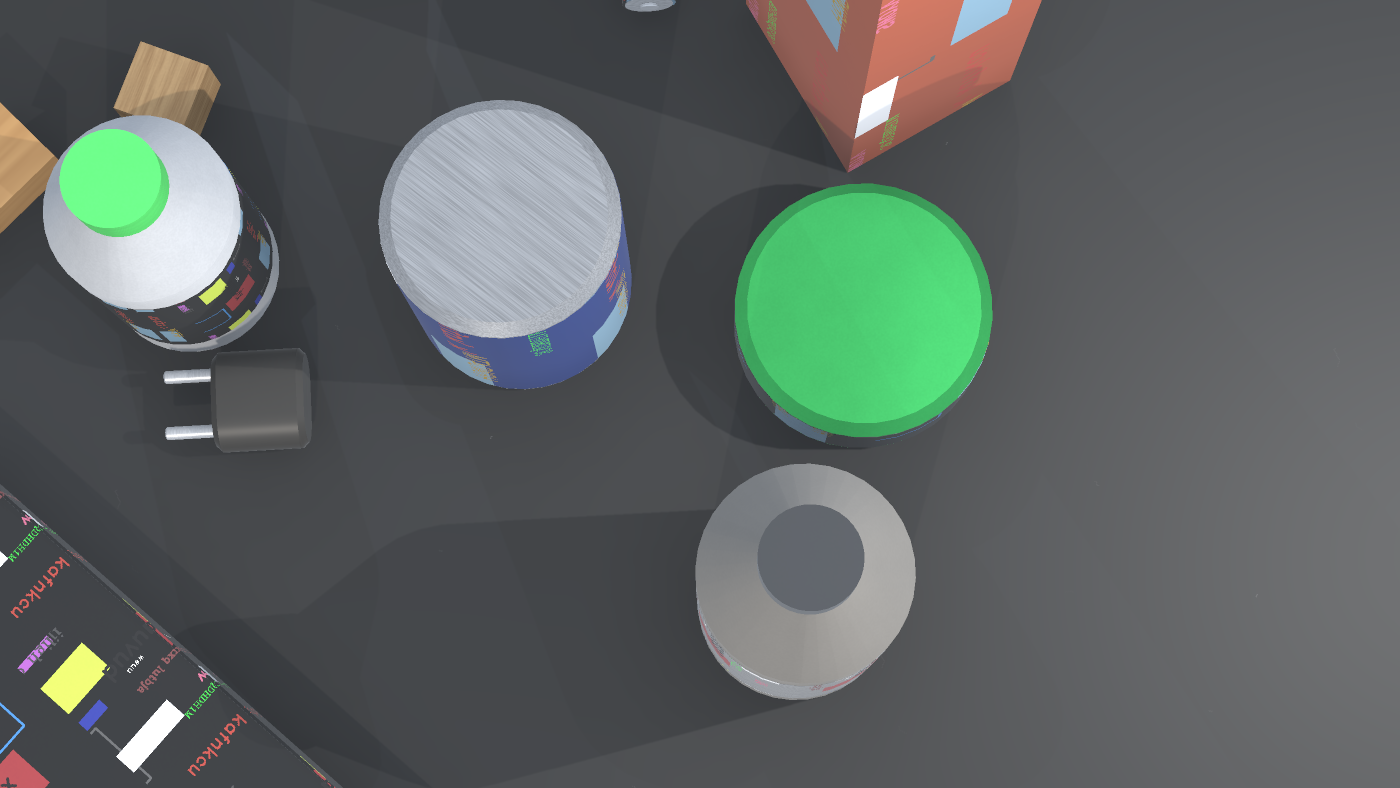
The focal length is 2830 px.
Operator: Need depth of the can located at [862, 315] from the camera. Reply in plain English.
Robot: Looking through the camera, the can located at [862, 315] is about 928 mm away.
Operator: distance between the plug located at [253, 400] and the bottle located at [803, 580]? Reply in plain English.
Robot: Going straight from the plug located at [253, 400] to the bottle located at [803, 580] covers 235 mm.
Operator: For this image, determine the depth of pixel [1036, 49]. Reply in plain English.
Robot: Judging by eye, pixel [1036, 49] is 977 mm from the camera.
